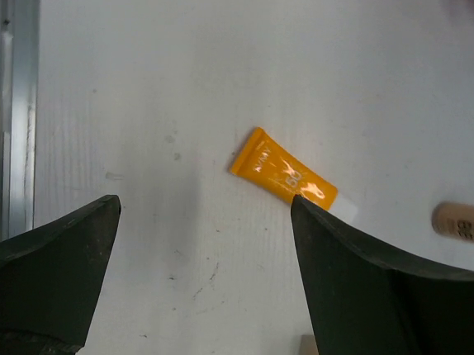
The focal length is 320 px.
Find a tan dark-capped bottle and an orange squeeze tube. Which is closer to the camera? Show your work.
Tan dark-capped bottle: at (457, 220), depth ≈ 30.2 cm
Orange squeeze tube: at (262, 163), depth ≈ 26.8 cm
Compare the depths: 26.8 < 30.2
Answer: orange squeeze tube
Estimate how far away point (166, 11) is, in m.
0.260
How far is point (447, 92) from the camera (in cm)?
32.9
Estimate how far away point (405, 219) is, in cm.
32.1
